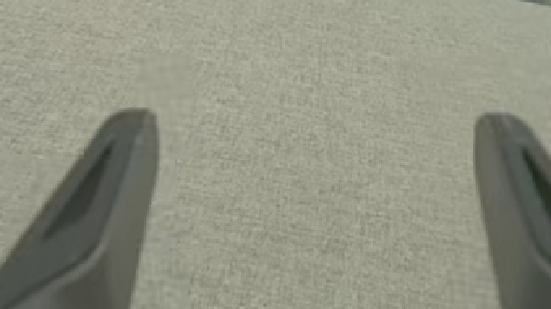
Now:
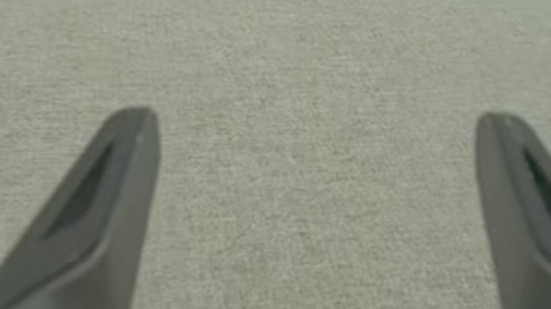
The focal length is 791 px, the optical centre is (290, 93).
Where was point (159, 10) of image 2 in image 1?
[519, 32]
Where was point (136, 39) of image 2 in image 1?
[506, 51]
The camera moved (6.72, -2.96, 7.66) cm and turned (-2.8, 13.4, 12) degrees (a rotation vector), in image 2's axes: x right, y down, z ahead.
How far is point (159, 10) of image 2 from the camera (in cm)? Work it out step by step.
In image 1: (519, 32)
Lens distortion: small
Without the rotation = (519, 32) rotated by (2.8, -13.4, -12) degrees = (309, -30)
Shift in x = 309 - 159 = 150 px
Pixels from centre = 309 - 290 = 19 px
Depth = (focal length * move right - pixels from centre * move ahead) / shift = (791 * 6.72 - 19 * 7.66) / 150 = (5315.52 - 145.54) / 150 = 5169.98 / 150 = 34.5 cm
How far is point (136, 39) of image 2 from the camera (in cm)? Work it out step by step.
In image 1: (506, 51)
Lens distortion: small
Without the rotation = (506, 51) rotated by (2.8, -13.4, -12) degrees = (301, -10)
Shift in x = 301 - 136 = 165 px
Pixels from centre = 301 - 290 = 11 px
Depth = (focal length * move right - pixels from centre * move ahead) / shift = (791 * 6.72 - 11 * 7.66) / 165 = (5315.52 - 84.26) / 165 = 5231.26 / 165 = 31.7 cm
